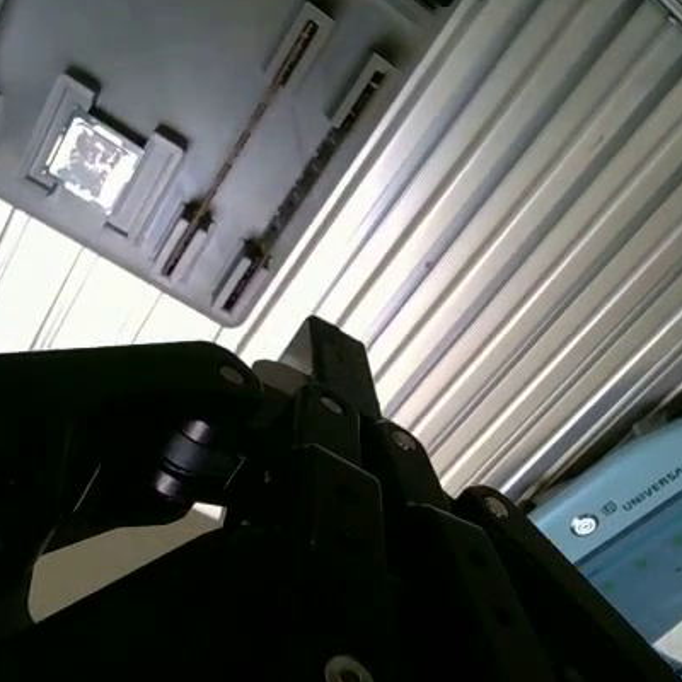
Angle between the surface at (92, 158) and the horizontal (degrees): 1
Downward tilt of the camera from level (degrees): 64
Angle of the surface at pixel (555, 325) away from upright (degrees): 90
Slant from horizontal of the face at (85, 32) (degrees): 1
